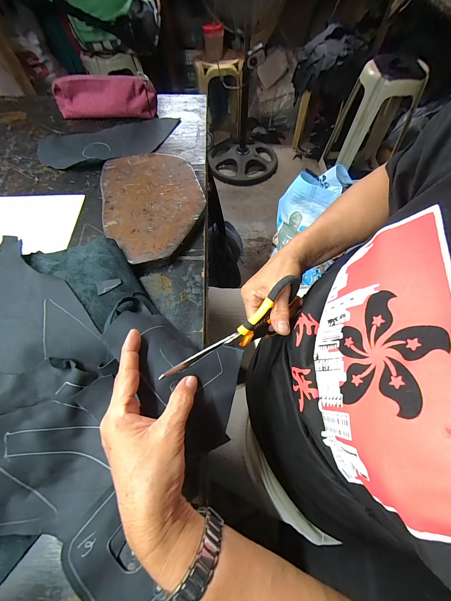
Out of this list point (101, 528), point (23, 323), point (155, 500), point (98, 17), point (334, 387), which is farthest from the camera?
point (98, 17)

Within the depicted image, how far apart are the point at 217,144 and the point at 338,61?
2.622 feet

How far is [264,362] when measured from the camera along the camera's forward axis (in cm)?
34.6

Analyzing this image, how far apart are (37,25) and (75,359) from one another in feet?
7.647

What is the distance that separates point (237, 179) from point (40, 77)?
1403 millimetres

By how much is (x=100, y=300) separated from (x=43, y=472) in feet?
0.602

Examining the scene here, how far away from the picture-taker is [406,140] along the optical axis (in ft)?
4.074

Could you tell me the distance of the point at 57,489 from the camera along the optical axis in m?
0.242

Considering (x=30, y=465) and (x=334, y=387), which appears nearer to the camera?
(x=334, y=387)

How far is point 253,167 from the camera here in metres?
1.601

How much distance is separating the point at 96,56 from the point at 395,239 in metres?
1.900

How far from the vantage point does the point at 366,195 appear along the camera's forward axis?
0.327 metres

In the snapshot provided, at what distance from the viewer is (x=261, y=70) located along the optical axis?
4.960ft

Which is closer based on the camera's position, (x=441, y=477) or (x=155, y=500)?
(x=441, y=477)

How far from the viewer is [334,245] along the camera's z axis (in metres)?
0.336

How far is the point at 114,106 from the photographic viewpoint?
584 millimetres

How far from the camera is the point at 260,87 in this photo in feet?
4.965

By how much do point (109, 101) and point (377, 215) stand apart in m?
0.645

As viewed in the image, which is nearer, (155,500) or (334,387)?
(155,500)

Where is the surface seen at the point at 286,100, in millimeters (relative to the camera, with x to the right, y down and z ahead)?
(383, -1259, 1555)

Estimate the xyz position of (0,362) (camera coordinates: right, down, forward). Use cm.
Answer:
(-23.2, 6.4, 25.5)

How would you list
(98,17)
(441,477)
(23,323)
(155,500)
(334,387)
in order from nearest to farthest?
(441,477), (155,500), (334,387), (23,323), (98,17)

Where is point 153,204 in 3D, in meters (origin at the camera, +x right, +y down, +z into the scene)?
(-0.126, -0.167, 0.429)
